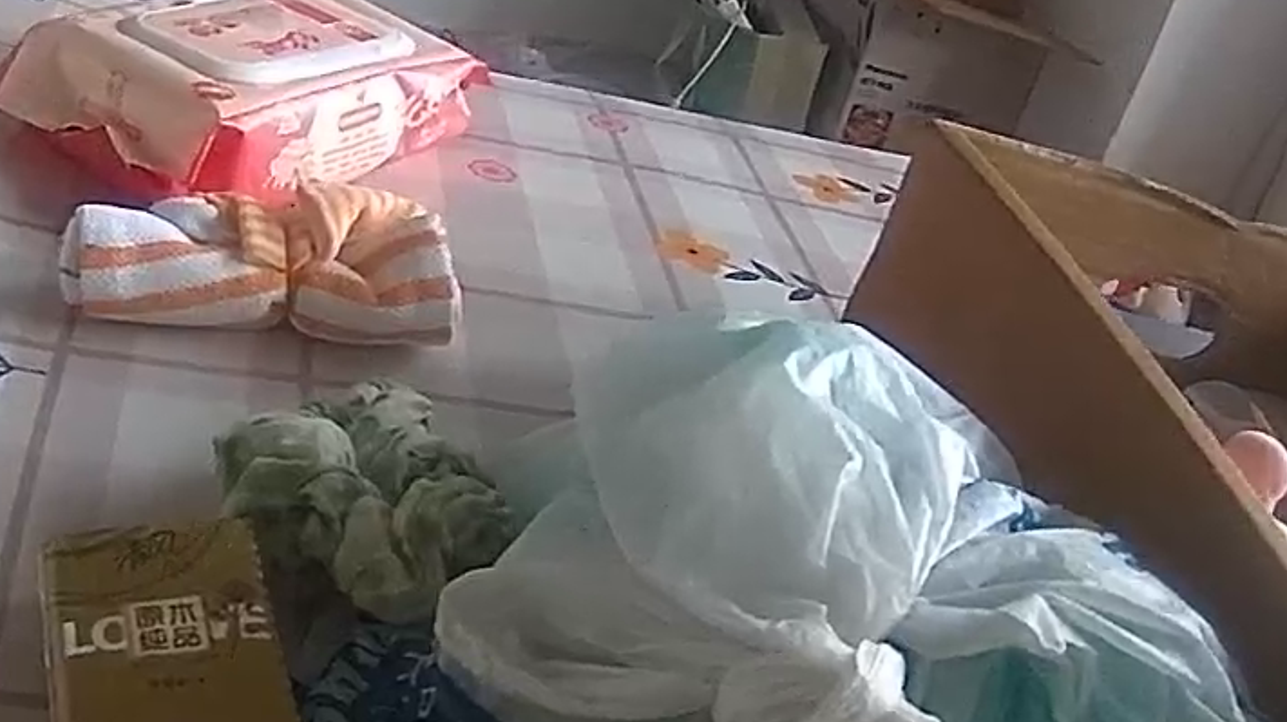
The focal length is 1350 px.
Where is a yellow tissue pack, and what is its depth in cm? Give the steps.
Position in the image: (167, 683)
Opposite edges: (48, 691), (284, 663)
Apparent size = √((284 − 48)² + (691 − 663)²) = 238 px
Actual size ≈ 5.4 cm
Distance = focal length × actual size ÷ apparent size = 1350 × 5.4 ÷ 238 = 30.6 cm
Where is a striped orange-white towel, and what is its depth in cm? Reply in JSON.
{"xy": [266, 275], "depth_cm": 43.4}
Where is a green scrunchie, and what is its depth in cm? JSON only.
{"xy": [366, 502], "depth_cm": 34.0}
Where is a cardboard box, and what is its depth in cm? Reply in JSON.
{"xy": [1253, 529], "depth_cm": 28.1}
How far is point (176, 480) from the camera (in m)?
0.390
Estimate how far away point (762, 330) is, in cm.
31.9
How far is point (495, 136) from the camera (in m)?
0.628
